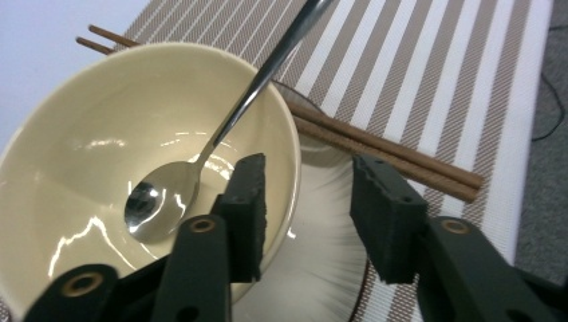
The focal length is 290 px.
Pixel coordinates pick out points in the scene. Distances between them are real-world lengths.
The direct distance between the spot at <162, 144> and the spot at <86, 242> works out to 6.3 cm.
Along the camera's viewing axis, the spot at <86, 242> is 14.5 cm out.
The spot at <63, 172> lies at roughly 14.7 cm from the camera.
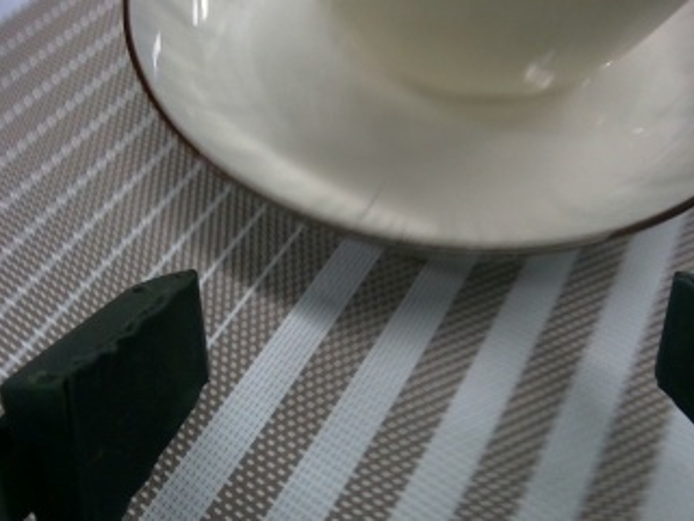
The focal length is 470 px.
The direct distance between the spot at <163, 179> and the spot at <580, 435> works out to 12.9 cm.
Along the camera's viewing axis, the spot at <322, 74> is 14.4 cm out.
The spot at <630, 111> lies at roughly 13.1 cm from the camera.
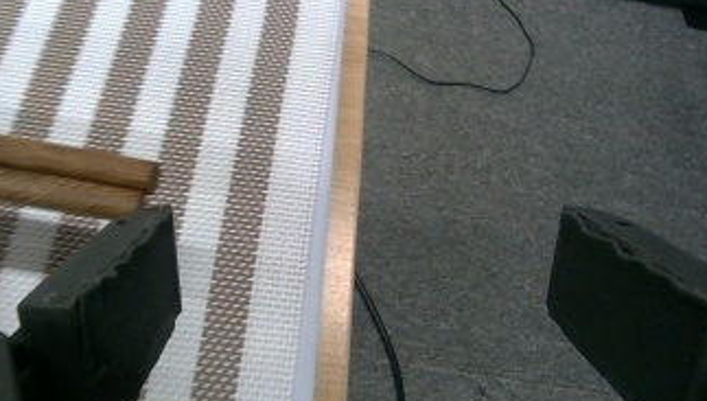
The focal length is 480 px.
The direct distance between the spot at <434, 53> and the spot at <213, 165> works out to 91.0 cm.
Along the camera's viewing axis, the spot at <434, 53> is 98.0 cm out.
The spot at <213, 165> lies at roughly 14.2 cm from the camera.
